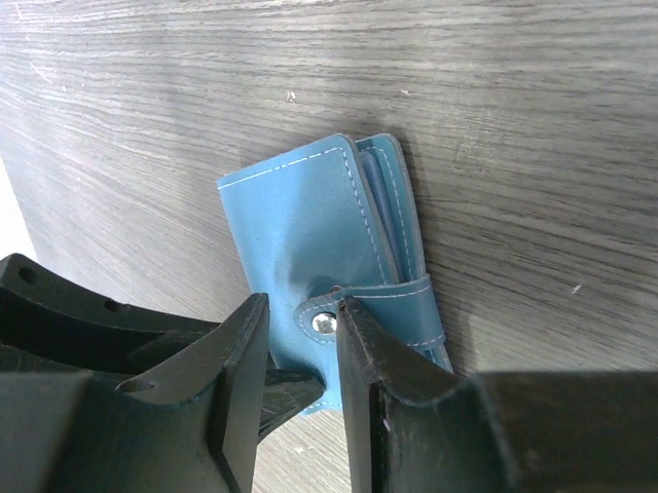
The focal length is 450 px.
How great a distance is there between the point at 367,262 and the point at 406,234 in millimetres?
15

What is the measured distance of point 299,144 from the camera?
0.511 feet

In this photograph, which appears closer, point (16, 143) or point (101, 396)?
point (101, 396)

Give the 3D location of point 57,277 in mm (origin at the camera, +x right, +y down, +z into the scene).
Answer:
(-102, 12, 161)

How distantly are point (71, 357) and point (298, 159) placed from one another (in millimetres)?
115

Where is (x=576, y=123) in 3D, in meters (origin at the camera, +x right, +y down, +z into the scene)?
(0.052, -0.026, 0.096)

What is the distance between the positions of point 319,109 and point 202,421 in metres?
0.11

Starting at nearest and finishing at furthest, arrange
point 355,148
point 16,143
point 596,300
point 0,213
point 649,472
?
point 649,472, point 596,300, point 355,148, point 16,143, point 0,213

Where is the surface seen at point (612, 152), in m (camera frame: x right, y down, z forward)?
(0.058, -0.019, 0.093)

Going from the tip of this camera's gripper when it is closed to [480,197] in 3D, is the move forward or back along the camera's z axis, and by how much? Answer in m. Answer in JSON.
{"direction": "back", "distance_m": 0.032}

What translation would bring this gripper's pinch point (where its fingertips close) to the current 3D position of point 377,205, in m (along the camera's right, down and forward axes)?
(0.024, -0.032, -0.016)

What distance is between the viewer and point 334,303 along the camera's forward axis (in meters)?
0.15

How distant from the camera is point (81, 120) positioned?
0.954 feet

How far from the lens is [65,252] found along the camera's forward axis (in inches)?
18.02

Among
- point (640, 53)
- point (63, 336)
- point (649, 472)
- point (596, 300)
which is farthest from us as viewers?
point (63, 336)

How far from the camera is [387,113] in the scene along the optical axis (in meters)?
0.13

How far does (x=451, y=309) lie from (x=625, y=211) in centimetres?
5.5

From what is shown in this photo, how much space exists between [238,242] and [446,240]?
0.08 metres

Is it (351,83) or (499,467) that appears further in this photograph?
(351,83)

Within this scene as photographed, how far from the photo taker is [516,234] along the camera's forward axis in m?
0.11

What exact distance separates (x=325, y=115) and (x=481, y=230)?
0.06m

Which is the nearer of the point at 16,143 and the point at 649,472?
the point at 649,472

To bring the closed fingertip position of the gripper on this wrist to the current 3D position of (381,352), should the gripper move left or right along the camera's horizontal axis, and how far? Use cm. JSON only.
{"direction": "right", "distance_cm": 2.1}

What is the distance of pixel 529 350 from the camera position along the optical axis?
0.12 meters

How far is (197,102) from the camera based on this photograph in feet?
0.62

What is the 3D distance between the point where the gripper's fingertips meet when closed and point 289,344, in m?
0.03

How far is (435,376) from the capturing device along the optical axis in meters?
0.08
